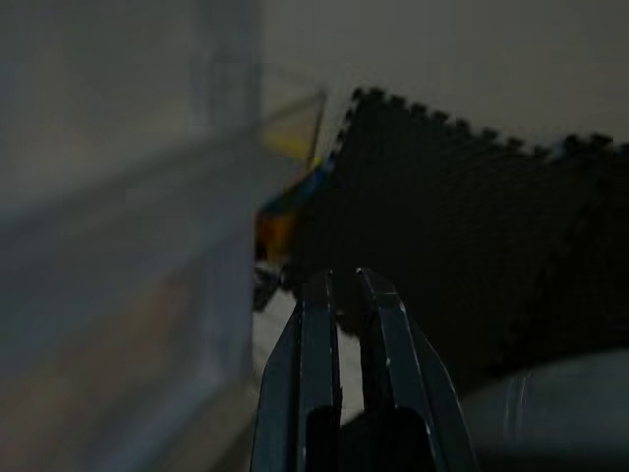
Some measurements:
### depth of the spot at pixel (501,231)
Approximately 84.1 cm.

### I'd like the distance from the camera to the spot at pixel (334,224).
Its depth is about 99.7 cm.

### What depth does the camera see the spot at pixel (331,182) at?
The depth is 100.5 cm.

